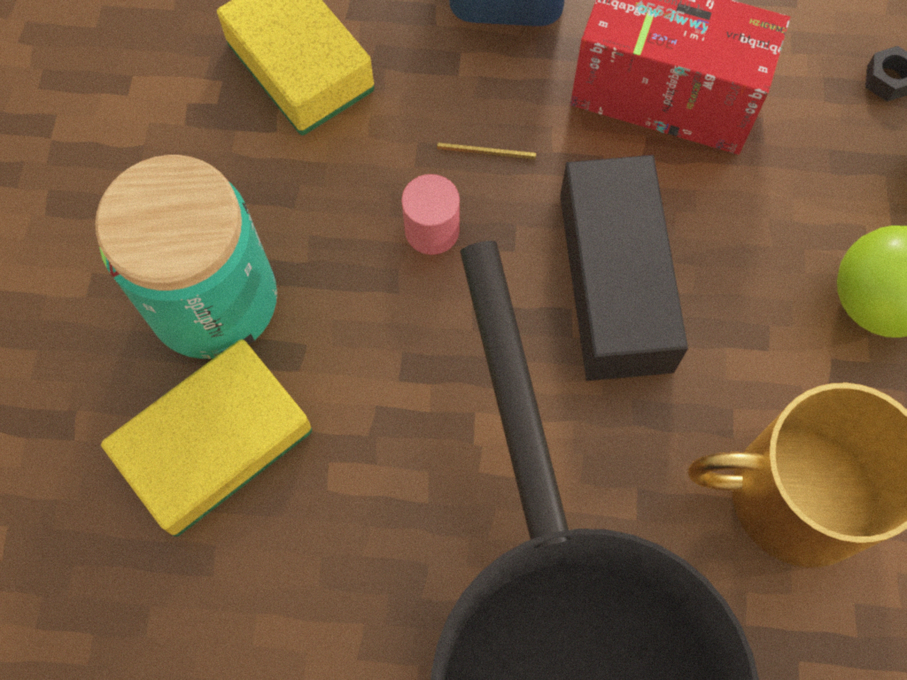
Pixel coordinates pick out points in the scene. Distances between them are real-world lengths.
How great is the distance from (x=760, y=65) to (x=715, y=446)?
249 mm

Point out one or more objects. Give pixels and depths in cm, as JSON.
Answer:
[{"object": "nut", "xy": [884, 81], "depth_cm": 77.6}, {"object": "sponge", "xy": [298, 57], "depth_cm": 75.8}]

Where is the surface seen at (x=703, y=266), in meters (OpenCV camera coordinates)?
(0.171, -0.051, 0.746)

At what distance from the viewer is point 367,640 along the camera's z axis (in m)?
0.661

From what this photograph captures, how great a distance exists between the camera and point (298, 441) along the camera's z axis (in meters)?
0.699

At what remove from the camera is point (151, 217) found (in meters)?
0.620

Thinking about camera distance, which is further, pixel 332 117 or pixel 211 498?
pixel 332 117

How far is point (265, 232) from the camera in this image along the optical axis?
2.482 feet

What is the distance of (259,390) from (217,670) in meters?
0.171

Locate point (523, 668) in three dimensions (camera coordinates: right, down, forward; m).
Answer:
(0.042, 0.197, 0.651)

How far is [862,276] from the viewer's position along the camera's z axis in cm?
68.4

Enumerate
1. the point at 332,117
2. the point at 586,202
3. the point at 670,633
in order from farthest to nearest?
the point at 332,117
the point at 586,202
the point at 670,633

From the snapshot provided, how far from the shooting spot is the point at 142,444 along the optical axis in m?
0.674

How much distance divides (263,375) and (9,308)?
19.3 cm

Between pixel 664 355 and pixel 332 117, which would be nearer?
pixel 664 355

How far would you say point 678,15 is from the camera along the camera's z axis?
28.40 inches

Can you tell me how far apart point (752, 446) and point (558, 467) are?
0.121 meters

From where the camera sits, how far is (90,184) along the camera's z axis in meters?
0.770
